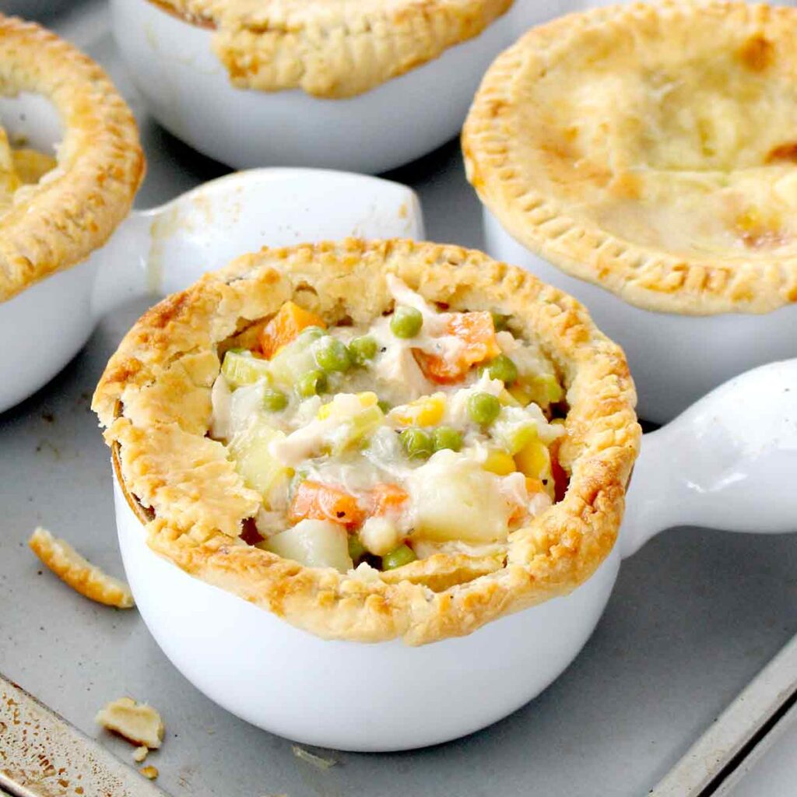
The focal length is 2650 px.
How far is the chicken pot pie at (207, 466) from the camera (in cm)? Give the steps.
Edges: (106, 438), (639, 438)
Physical size ≈ 12.9 cm
Apparent size = 639 - 106 = 533 px
Depth = focal length · physical size / apparent size = 2650 · 12.9 / 533 = 64.1 cm
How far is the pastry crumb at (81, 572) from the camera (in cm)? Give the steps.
Edges: (30, 536), (131, 608)
Physical size ≈ 3.2 cm
Apparent size = √((131 - 30)² + (608 - 536)²) = 124 px
Depth = focal length · physical size / apparent size = 2650 · 3.2 / 124 = 68.4 cm
